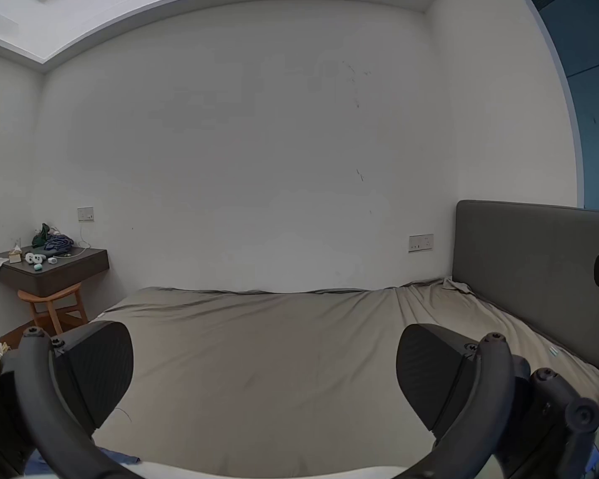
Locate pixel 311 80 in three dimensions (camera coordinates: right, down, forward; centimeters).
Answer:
(9.0, -86.4, 111.1)

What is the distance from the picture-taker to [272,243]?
128.4 centimetres

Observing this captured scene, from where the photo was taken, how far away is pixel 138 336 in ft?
2.585

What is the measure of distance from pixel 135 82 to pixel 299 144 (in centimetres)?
115.5

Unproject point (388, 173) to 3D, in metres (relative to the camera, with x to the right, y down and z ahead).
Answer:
(0.501, -0.352, 1.238)

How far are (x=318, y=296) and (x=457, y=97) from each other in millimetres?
1469

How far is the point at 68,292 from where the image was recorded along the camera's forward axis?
0.849m

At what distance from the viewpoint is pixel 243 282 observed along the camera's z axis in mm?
1322

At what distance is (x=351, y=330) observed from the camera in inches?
37.04

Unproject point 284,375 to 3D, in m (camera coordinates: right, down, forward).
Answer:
(-0.037, 0.440, 0.689)

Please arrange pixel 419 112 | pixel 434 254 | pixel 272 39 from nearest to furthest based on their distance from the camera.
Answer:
1. pixel 272 39
2. pixel 419 112
3. pixel 434 254

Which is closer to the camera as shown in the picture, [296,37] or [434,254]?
[296,37]

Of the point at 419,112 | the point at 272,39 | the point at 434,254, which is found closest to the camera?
the point at 272,39

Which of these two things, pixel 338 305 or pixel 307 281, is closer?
pixel 338 305

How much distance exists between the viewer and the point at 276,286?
1336 mm

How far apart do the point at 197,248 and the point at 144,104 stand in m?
0.965

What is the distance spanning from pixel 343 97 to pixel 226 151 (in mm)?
718

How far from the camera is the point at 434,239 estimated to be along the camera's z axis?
1.332 metres

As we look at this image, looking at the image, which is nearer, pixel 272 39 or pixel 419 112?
pixel 272 39

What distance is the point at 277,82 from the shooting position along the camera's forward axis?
1.104 m

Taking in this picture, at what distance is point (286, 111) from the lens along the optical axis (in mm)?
1143

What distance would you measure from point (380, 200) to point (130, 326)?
1.407 m

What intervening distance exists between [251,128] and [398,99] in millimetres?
870
